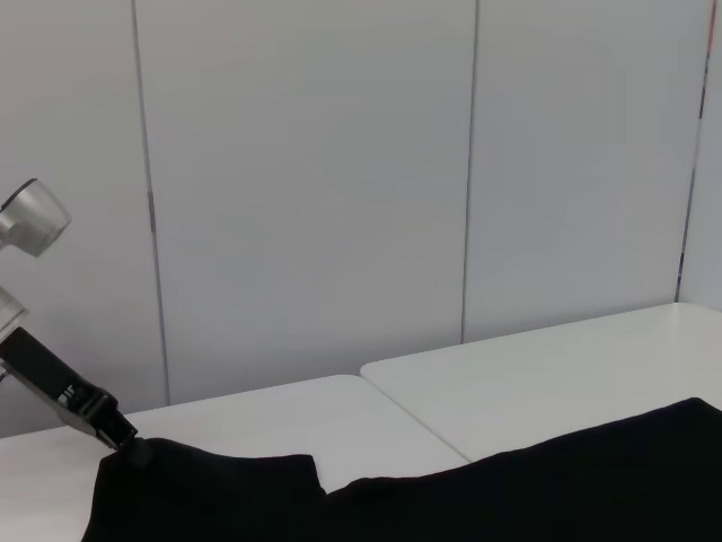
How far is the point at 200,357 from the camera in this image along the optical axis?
80.7cm

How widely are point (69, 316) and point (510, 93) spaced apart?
1.912 feet

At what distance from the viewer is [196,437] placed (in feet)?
2.18

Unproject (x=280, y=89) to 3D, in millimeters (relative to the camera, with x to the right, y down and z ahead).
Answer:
(-96, -201, 753)

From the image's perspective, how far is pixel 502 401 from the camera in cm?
73.9

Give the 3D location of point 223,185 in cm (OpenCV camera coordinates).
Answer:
(-16.0, -9.7, 76.1)

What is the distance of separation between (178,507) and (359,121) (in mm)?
464

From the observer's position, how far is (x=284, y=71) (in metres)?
0.75

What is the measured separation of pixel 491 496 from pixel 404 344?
1.206 ft

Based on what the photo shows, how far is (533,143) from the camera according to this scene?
0.90m

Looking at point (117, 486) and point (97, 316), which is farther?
point (97, 316)

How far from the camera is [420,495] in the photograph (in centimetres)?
55.5

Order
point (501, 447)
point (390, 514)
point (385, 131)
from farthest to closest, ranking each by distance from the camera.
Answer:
point (385, 131), point (501, 447), point (390, 514)

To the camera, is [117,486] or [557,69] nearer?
[117,486]

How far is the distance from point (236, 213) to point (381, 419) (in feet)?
0.92

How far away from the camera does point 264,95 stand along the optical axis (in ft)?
2.46

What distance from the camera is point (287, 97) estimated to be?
29.85 inches

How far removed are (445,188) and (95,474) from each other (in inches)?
20.17

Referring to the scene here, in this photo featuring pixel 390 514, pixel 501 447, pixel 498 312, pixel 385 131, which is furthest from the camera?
pixel 498 312

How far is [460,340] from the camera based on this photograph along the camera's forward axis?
940mm

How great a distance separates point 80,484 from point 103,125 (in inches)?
13.76

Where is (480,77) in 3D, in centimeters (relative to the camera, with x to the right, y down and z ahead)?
(13.7, -23.9, 83.9)
